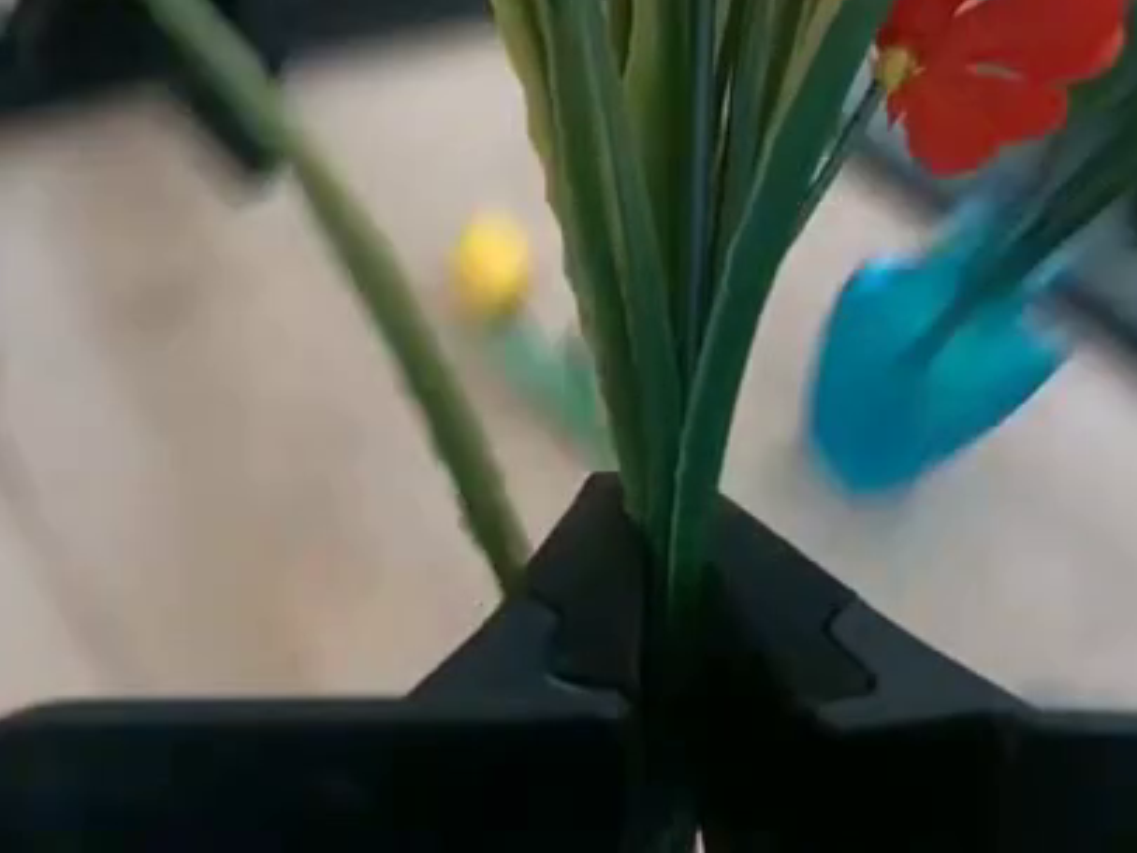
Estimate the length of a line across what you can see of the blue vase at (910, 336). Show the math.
Real size ≈ 7.8 cm
Edges: (865, 268), (977, 436)
Size in pixels = √((977 − 865)² + (436 − 268)²) = 202 px
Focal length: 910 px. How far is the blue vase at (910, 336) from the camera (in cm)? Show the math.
Distance from the camera = focal length × real size ÷ size in pixels = 910 × 7.8 ÷ 202 = 35.1 cm
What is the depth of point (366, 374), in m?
0.38
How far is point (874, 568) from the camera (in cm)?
36.8
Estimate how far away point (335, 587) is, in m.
0.31
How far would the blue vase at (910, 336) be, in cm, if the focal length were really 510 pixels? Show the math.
Distance from the camera = focal length × real size ÷ size in pixels = 510 × 7.8 ÷ 202 = 19.7 cm
